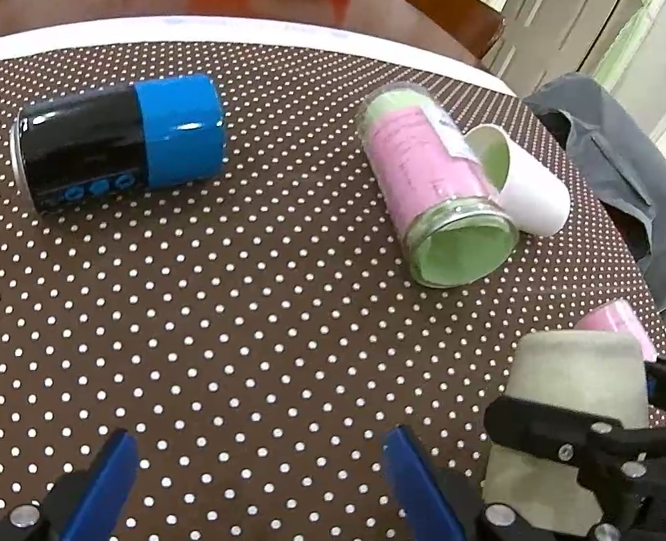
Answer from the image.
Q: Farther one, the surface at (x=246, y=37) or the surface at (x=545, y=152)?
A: The surface at (x=545, y=152) is the more distant one.
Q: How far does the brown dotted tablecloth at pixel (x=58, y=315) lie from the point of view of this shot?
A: About 167 mm.
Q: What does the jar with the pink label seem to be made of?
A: Clear glass
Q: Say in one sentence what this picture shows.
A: A robot gripper is over a table with a dotted cloth, where a can, a glass jar and some cups are lying or standing.
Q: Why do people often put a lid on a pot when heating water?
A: A lid keeps the heat in, so the water boils sooner.
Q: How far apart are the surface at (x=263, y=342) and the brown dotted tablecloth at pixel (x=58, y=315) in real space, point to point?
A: Best guess: 105 mm.
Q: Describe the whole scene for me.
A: A table is covered with a dark brown cloth with white dots, and a black and blue can lies on its side at the left. A jar with a pink wrap and a white cup lie near each other towards the right, with something grey hanging past the table's edge. Dark gripper parts with blue tips reach in from the bottom, and a pale cup-like object is by the gripper at the lower right.
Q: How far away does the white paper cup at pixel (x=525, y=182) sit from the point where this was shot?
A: It's roughly 265 mm from the lens.
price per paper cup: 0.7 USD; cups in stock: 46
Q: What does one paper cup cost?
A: One paper cup costs 0.7 USD.
